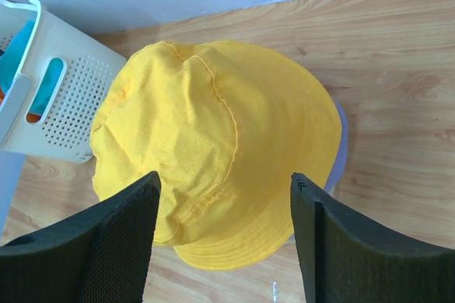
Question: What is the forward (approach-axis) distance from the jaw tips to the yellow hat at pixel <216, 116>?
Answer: around 69 mm

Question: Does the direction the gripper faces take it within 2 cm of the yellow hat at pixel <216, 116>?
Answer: no

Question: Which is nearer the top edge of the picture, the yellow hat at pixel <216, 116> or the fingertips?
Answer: the yellow hat at pixel <216, 116>

